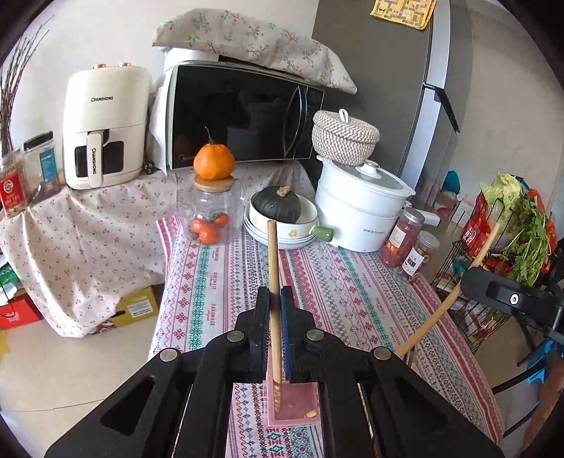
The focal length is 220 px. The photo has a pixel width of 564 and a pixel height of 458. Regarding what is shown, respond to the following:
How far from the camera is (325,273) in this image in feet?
1.429

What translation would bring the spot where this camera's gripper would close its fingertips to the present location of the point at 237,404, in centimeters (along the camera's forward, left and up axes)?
(7.6, 4.8, -17.2)

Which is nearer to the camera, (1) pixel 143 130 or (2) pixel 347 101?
(1) pixel 143 130

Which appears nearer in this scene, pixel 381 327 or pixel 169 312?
pixel 169 312

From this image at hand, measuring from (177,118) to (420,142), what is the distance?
694mm

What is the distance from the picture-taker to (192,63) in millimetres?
315

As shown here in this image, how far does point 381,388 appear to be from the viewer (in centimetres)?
4.9

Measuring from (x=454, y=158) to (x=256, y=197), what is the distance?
2939mm

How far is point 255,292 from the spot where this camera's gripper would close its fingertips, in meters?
0.243

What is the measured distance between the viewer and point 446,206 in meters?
2.046

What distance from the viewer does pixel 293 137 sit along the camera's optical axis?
0.610 meters

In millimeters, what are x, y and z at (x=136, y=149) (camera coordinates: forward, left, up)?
(421, 342, 217)

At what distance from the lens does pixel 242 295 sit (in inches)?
13.98

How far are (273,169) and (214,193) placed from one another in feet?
1.069

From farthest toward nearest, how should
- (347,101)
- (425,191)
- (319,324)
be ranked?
(425,191), (347,101), (319,324)

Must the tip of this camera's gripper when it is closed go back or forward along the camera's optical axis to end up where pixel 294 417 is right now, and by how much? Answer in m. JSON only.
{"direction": "forward", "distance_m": 0.068}

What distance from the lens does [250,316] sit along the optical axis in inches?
3.75

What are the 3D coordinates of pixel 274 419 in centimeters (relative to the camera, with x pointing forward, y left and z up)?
(13.0, 0.1, -14.8)

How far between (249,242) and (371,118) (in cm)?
62.1

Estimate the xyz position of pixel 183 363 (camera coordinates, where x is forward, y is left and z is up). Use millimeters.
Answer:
(67, 35, -48)

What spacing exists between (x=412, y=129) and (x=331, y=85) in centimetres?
30.1

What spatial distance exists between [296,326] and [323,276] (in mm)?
357

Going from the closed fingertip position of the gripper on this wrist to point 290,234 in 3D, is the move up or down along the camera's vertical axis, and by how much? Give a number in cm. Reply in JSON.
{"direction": "up", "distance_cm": 4.2}

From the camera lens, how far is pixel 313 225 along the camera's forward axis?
0.458 meters

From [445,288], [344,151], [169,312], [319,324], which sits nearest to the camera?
[169,312]

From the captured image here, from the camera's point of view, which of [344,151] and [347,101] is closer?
[344,151]

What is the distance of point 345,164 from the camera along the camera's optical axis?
494 mm
